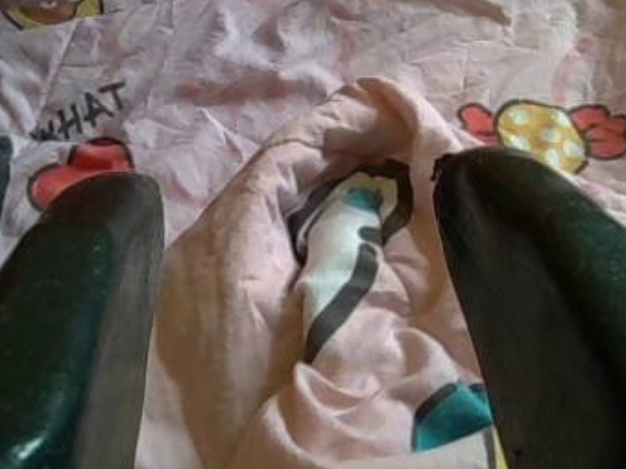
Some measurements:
Measure how far the surface at (329, 257) and the surface at (584, 244) are from each other. About 25.5 cm
What's the depth to the surface at (329, 257)? About 32.5 cm
For this image, determine the depth of the surface at (584, 244). About 7.1 cm
distance from camera to the surface at (72, 287)? About 6.7 cm
Find the distance between the surface at (386, 159) and the surface at (379, 93). About 3.5 cm
